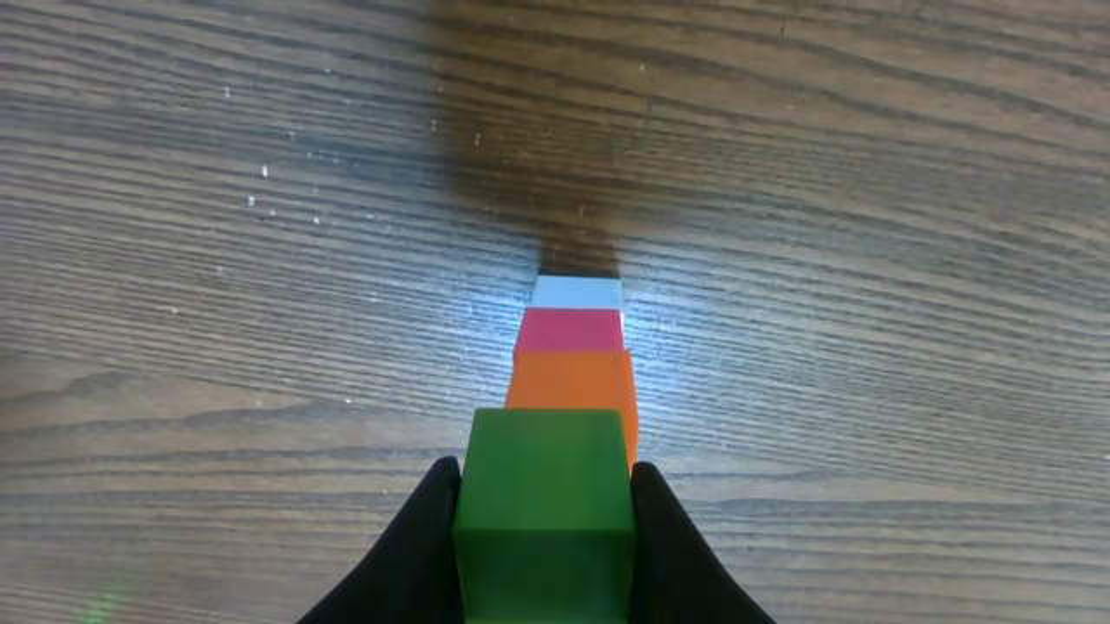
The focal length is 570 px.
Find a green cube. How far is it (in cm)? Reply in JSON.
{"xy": [545, 522], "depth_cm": 8.2}
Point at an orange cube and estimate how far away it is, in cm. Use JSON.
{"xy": [564, 380], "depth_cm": 12.9}
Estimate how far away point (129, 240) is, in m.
0.18
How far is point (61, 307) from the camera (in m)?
0.19
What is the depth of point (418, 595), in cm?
7.3
